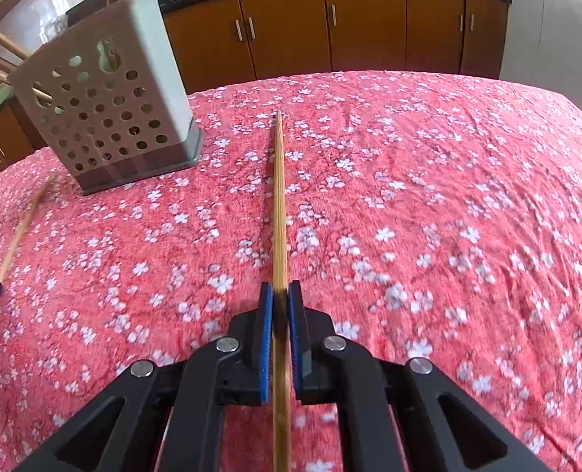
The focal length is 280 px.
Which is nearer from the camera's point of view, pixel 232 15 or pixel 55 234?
pixel 55 234

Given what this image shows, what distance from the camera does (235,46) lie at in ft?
3.370

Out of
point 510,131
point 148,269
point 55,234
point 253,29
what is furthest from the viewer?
point 253,29

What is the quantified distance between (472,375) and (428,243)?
76mm

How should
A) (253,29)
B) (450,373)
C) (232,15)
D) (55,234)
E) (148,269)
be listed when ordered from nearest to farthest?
(450,373) < (148,269) < (55,234) < (232,15) < (253,29)

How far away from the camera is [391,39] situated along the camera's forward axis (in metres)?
1.052

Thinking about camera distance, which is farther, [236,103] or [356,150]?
[236,103]

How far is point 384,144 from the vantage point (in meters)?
0.199

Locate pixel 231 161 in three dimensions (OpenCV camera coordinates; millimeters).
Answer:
(-46, -57, 204)

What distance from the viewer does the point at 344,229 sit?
15.4cm

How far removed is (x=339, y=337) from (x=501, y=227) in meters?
0.137

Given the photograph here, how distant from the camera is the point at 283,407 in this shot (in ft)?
0.321

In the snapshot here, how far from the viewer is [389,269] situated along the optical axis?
0.135m

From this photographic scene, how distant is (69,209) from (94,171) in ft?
0.163

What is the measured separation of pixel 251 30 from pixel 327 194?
3.978 ft

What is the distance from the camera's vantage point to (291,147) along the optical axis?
206mm

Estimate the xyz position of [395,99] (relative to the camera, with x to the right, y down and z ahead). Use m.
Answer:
(0.108, -0.138, 0.245)

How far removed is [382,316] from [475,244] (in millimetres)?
73

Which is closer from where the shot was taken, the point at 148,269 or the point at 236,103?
the point at 148,269

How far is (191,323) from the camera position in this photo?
0.423 ft

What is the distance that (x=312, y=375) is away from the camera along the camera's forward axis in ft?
0.234

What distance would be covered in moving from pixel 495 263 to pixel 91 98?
0.922 ft

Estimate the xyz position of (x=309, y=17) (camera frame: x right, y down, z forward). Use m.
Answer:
(0.093, -0.971, 0.956)
